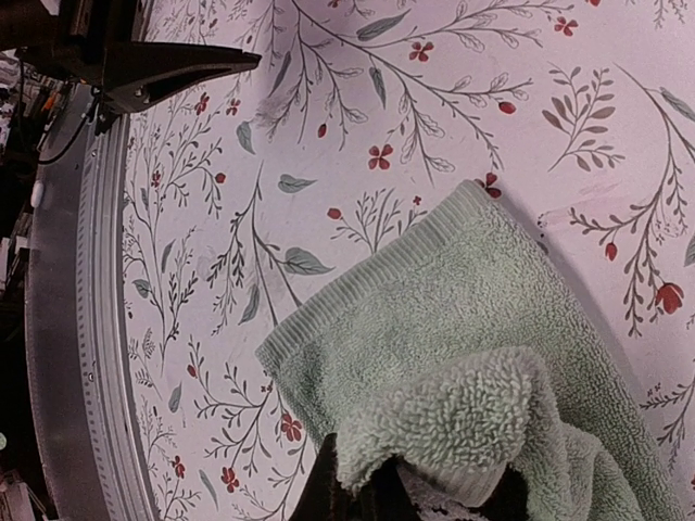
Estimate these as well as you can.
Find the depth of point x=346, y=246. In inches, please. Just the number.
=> 7
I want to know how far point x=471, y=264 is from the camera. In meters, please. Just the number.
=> 0.14
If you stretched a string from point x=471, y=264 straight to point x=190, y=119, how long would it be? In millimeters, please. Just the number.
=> 250
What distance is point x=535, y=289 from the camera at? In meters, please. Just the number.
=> 0.12
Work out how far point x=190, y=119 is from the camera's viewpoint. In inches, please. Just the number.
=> 11
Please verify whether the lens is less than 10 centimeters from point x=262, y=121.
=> No
